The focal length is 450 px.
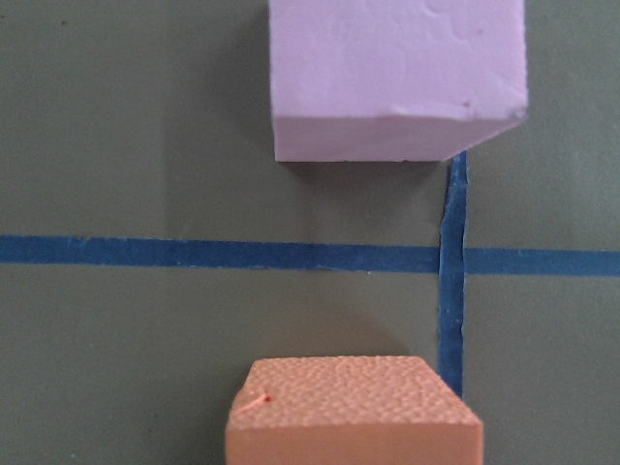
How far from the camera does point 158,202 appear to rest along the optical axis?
0.531 feet

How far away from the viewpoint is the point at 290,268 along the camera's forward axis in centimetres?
16.4

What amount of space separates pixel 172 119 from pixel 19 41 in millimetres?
61

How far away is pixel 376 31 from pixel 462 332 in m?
0.11

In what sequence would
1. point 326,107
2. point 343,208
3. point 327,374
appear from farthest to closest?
1. point 343,208
2. point 327,374
3. point 326,107

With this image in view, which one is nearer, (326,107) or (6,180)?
(326,107)

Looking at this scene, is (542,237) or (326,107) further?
(542,237)

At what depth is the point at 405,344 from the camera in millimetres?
167

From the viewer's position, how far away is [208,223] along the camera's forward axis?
163 mm

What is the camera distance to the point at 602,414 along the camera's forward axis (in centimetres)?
17.1

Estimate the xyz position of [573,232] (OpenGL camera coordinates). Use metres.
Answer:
(0.100, 0.001, -0.172)

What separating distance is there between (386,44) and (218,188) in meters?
0.08

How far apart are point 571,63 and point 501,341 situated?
110 mm

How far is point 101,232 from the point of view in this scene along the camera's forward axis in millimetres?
160

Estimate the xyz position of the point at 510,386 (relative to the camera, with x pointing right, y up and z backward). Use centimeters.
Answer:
(7.5, -5.7, -16.9)

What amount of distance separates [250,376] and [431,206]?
0.291ft

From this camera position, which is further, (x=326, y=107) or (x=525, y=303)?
(x=525, y=303)

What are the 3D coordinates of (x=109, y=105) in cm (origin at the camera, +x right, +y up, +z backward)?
(-7.2, 4.7, -16.1)

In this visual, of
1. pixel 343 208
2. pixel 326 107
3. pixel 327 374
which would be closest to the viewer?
pixel 326 107

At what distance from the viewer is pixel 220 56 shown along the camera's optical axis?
0.539ft

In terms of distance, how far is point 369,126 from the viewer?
0.381ft

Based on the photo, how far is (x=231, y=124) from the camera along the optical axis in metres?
0.16

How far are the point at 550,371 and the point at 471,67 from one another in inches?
4.82
